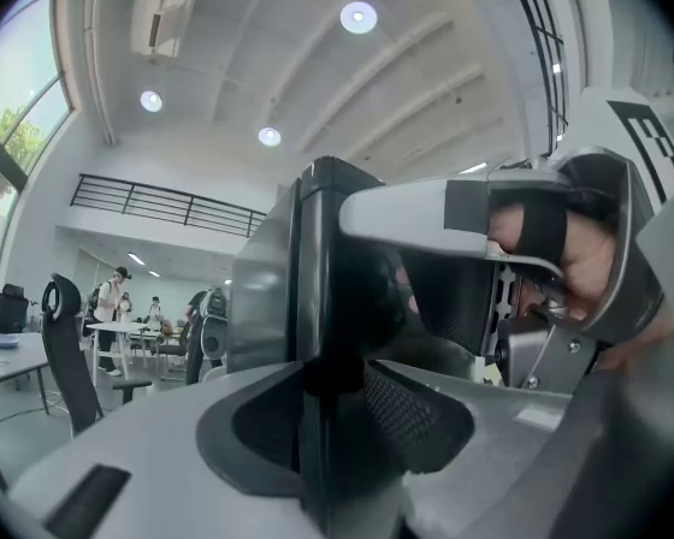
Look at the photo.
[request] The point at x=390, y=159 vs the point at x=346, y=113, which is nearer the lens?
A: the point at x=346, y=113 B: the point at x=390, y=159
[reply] A
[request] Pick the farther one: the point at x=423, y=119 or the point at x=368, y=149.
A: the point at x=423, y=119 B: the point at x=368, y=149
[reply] B
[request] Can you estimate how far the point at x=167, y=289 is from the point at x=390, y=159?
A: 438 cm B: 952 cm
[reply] B
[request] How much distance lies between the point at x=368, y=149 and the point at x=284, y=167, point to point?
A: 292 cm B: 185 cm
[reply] A
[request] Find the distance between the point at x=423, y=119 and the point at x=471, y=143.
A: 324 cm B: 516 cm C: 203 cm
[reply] C
